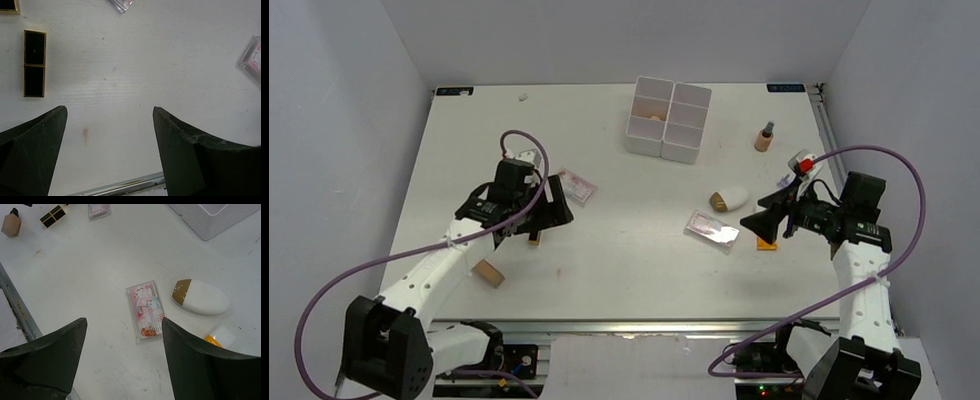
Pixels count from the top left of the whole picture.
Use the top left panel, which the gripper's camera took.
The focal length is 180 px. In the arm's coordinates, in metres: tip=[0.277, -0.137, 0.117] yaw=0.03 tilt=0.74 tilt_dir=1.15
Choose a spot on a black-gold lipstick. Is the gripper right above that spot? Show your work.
Black-gold lipstick: at (34, 63)
Going straight down, the gripper lands at: (84, 86)
Offset right in the picture: about -0.059 m
Offset up in the picture: about 0.036 m
Picture right, in the arm's axes = (cos(yaw), sin(yaw)) = (cos(0.03), sin(0.03)) = (1.000, 0.030)
Picture up, in the arm's axes = (-sin(yaw), cos(yaw)) = (-0.030, 1.000)
Move = offset right * picture right + offset up * picture up = -0.059 * (1.000, 0.030) + 0.036 * (-0.030, 1.000) = (-0.060, 0.034) m
Target = tip + move = (0.277, -0.137) + (-0.060, 0.034) = (0.217, -0.103) m
Distance to move = sqrt((-0.060)^2 + 0.034^2) = 0.069 m
Lined up (within 0.02 m)? 0.069 >= 0.02, so no
